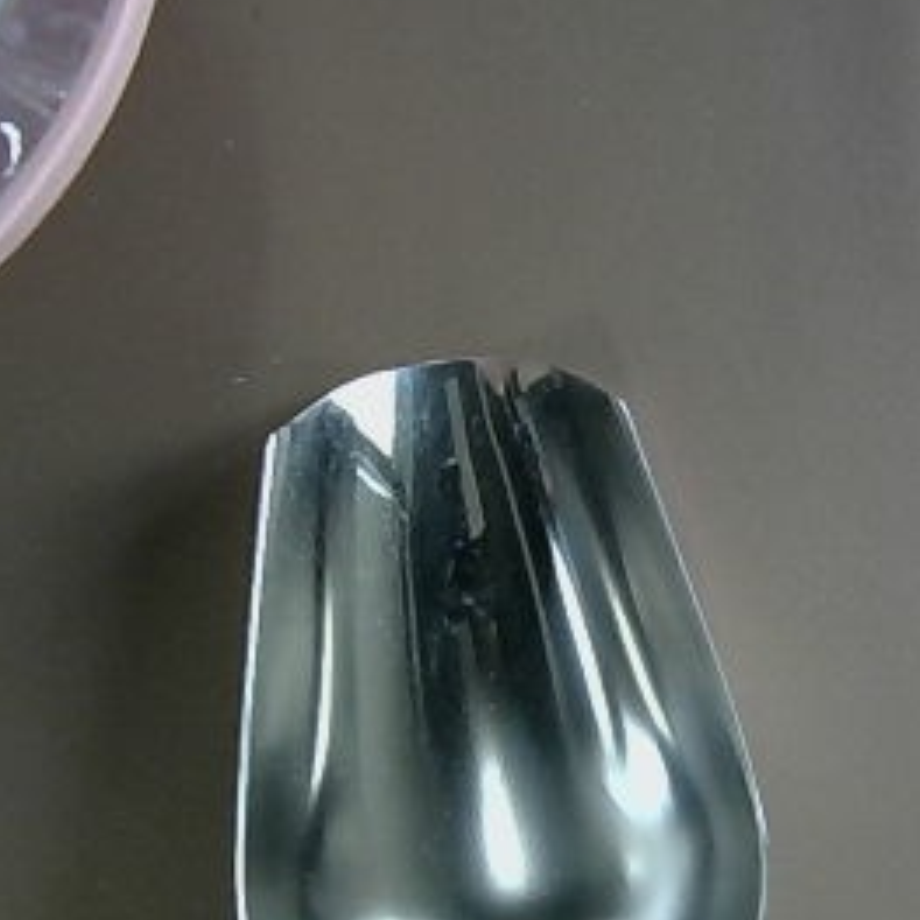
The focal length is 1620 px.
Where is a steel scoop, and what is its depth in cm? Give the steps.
Pixel: (498, 795)
Edges: (235, 849), (759, 880)
Apparent size = √((759 − 235)² + (880 − 849)²) = 525 px
True size ≈ 9.9 cm
Depth = focal length × true size ÷ apparent size = 1620 × 9.9 ÷ 525 = 30.5 cm
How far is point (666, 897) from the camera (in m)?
0.314
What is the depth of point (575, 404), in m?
0.318
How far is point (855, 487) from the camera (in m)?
0.342
